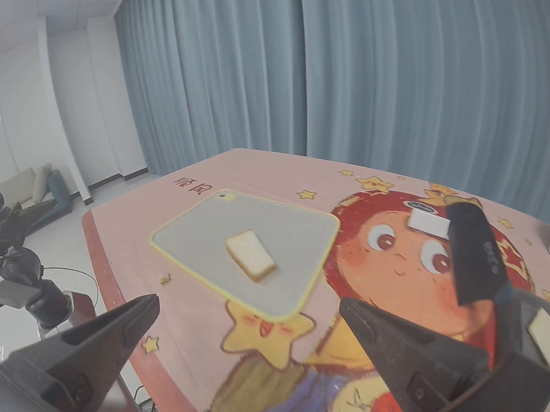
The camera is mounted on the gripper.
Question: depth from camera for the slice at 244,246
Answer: Around 24.1 cm.

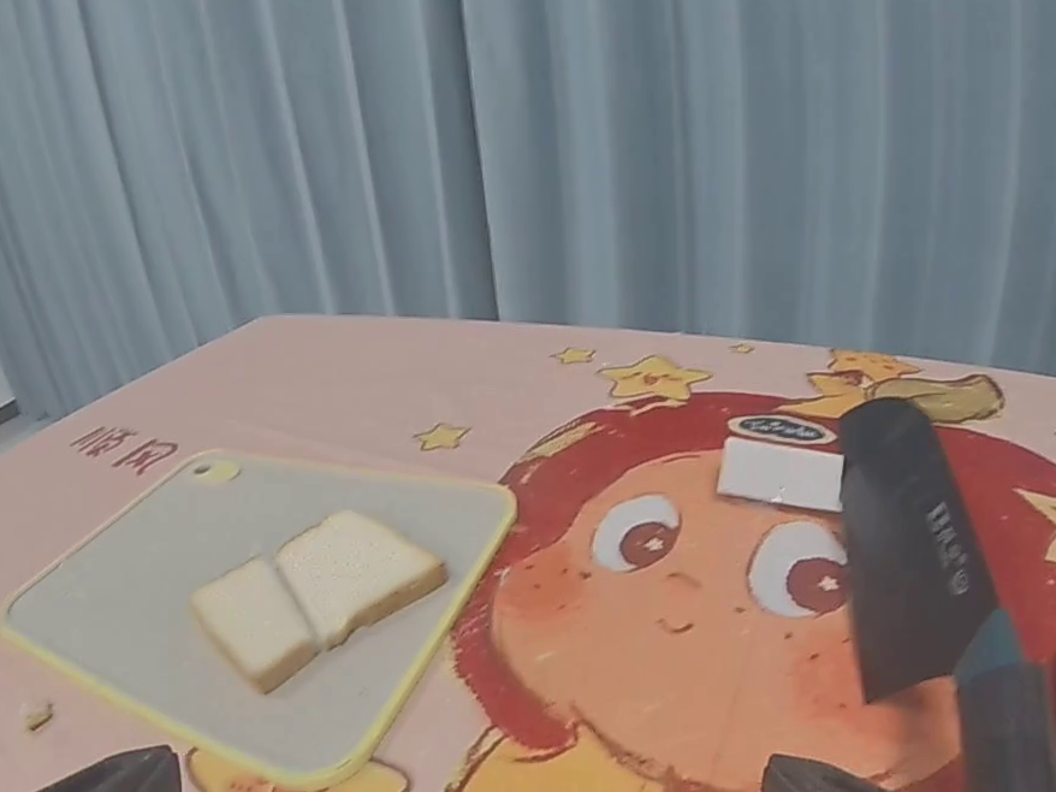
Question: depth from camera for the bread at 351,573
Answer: Around 28.4 cm.

